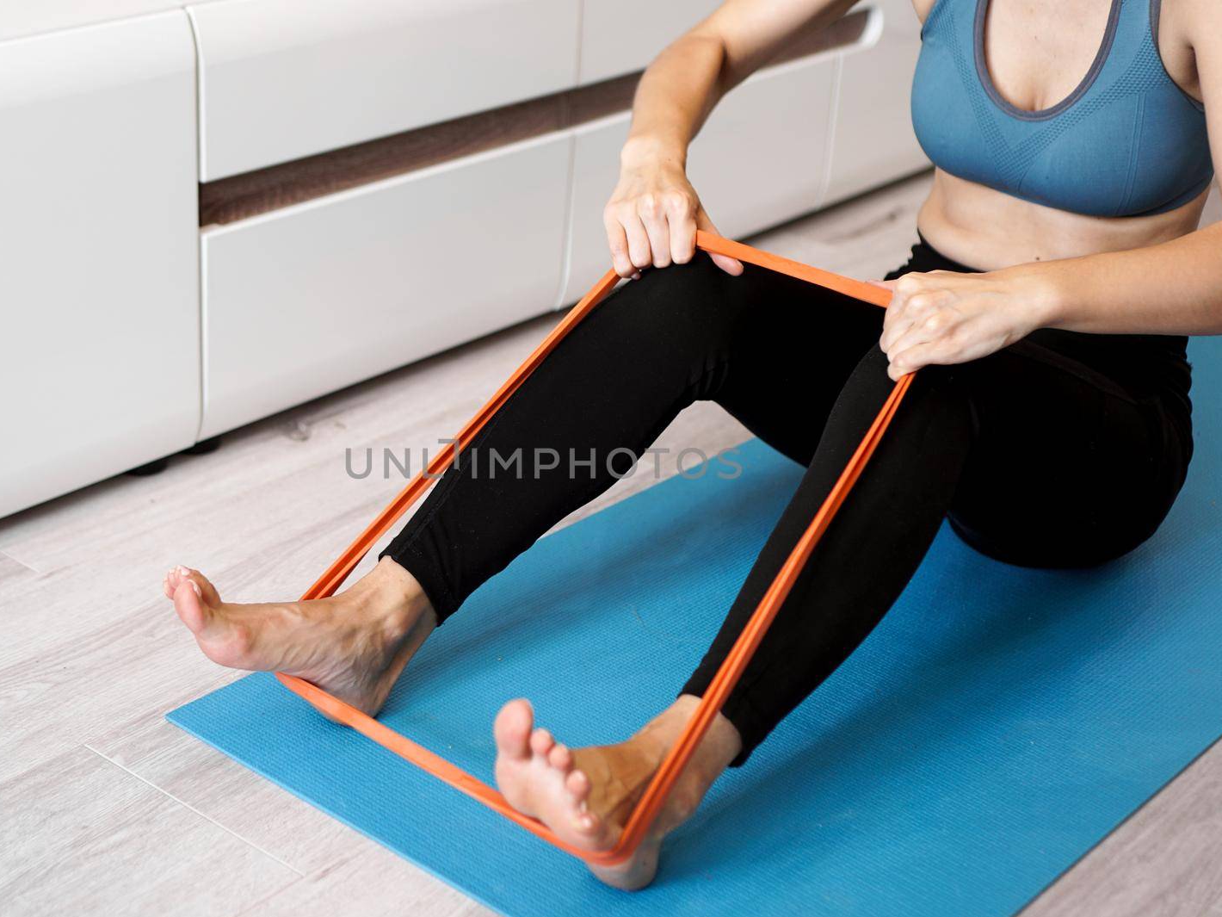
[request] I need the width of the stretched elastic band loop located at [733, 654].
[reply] 1 ft
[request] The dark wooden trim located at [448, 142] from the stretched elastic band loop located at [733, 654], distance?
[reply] 4 ft
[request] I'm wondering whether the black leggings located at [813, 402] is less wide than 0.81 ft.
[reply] No
